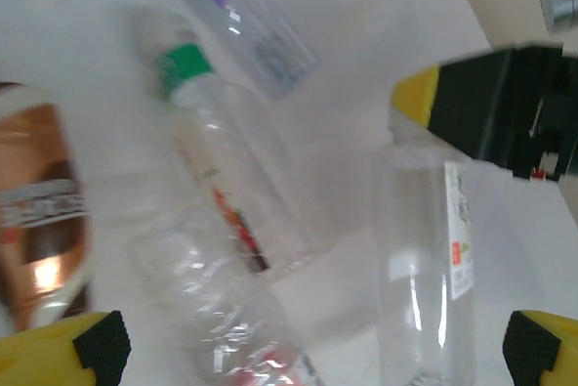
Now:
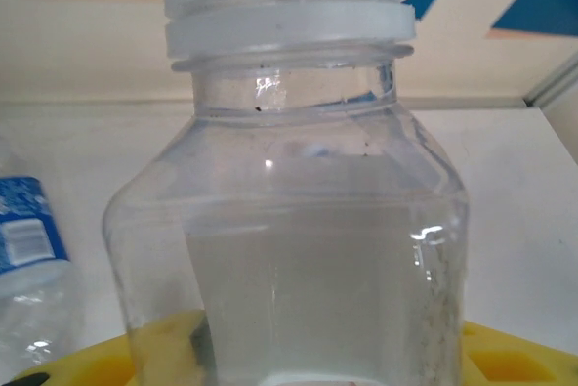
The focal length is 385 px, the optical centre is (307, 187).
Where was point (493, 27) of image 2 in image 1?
out of view
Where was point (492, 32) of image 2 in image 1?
out of view
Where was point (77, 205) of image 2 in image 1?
out of view
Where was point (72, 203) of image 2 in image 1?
out of view
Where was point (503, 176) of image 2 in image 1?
[407, 15]
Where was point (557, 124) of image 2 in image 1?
out of view
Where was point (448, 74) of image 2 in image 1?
out of view
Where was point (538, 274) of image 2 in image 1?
hidden
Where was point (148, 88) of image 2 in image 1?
out of view
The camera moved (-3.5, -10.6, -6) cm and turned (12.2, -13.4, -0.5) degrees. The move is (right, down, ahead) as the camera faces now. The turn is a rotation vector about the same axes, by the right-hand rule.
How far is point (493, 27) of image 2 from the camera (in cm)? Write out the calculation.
Match in image 1: out of view, so can't triangulate
Depth ~ 52.2 cm
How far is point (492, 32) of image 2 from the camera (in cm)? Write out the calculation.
Match in image 1: out of view, so can't triangulate
Depth ~ 53.2 cm
